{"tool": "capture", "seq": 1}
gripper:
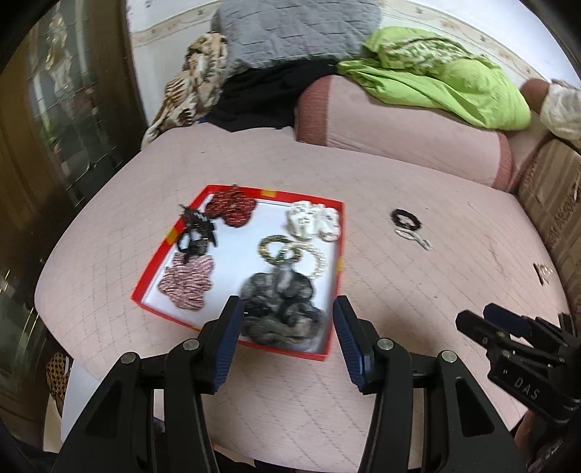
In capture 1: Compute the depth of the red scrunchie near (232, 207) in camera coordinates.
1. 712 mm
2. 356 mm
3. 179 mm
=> 2.
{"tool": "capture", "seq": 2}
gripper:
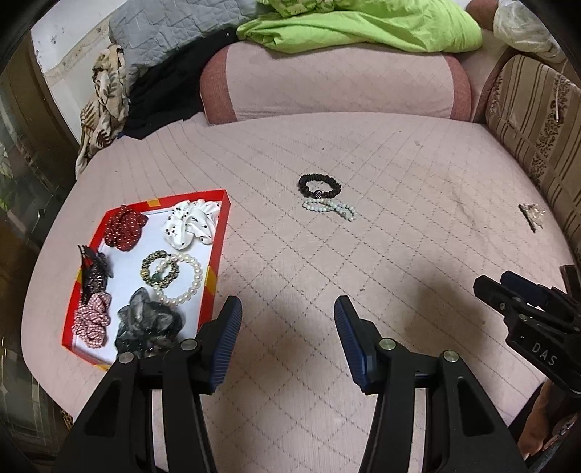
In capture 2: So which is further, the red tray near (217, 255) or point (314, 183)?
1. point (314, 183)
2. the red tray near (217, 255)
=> 1.
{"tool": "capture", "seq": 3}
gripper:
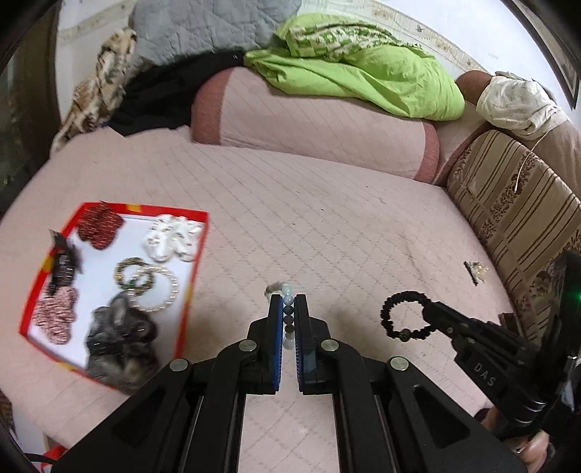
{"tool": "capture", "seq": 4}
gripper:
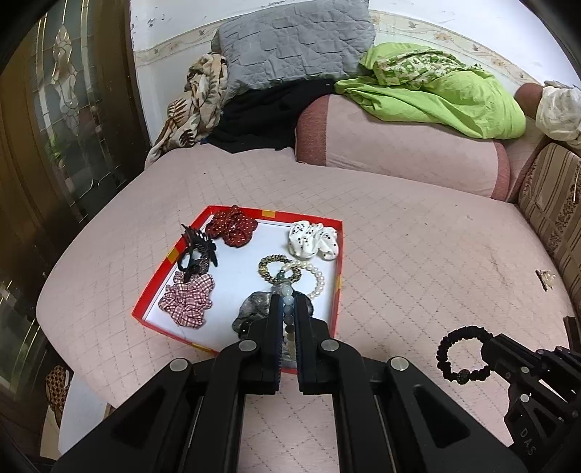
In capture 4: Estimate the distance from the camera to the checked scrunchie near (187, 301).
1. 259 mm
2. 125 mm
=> 1.
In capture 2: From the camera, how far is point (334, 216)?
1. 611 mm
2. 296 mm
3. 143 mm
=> 2.
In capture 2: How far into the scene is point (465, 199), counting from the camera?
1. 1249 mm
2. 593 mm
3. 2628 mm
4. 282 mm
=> 4.
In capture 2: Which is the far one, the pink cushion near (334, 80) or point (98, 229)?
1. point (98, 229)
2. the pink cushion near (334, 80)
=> 2.
